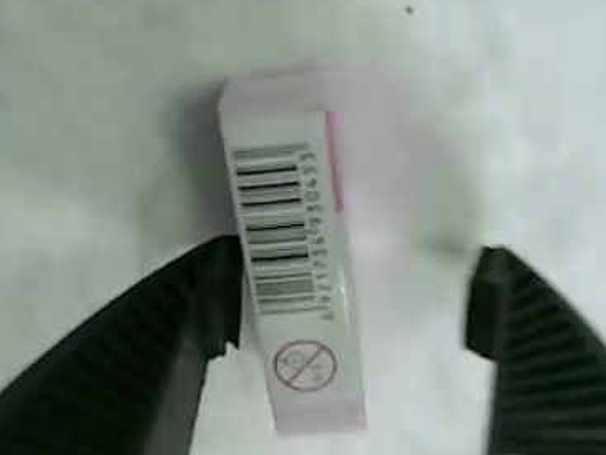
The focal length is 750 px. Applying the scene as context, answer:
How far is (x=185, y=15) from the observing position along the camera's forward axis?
11.5 centimetres

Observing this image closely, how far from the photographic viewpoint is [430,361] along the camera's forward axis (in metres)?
0.153

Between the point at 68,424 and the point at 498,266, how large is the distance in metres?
0.072

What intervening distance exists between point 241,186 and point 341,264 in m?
0.022

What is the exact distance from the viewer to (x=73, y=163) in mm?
128

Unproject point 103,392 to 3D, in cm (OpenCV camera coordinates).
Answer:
(-2.5, 2.1, 9.7)

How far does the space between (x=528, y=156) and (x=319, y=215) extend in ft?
0.128

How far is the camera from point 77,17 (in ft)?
0.376

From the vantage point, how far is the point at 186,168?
130mm

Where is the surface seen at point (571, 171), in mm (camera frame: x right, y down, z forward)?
(47, -10, 132)

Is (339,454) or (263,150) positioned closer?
(263,150)

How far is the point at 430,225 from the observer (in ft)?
0.449

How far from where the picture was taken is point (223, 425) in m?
0.161

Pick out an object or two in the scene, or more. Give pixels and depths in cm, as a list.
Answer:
- small white-and-pink eraser (291, 249): 12.5 cm

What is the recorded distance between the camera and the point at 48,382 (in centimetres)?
9.6

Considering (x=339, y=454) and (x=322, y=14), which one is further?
(x=339, y=454)

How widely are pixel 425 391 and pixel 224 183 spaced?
6.2 centimetres
